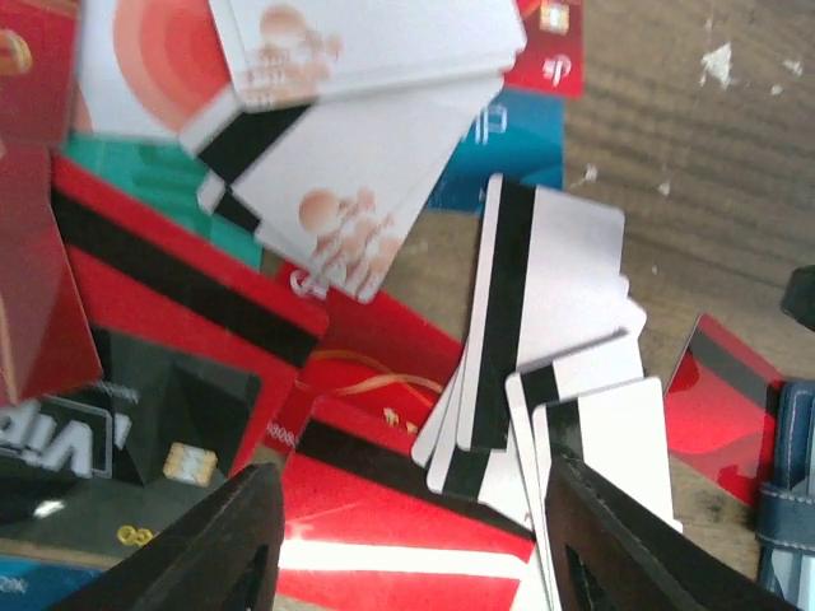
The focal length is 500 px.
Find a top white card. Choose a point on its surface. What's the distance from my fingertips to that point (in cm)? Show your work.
Where the fingertips would meet: pixel (415, 491), depth ≈ 9.5 cm
Top white card: pixel (293, 51), depth ≈ 13.5 cm
Forward = object depth − fingertip depth = 13.5 − 9.5 = 4.0 cm
Right of the fingertips ≈ -3.3 cm
Down from the fingertips ≈ -10.5 cm
Distance = √(forward² + right² + down²) = √(4.0² + (-3.3)² + (-10.5)²) = 11.7 cm
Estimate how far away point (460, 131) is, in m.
0.153
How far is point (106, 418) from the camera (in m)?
0.122
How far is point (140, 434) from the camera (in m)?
0.124
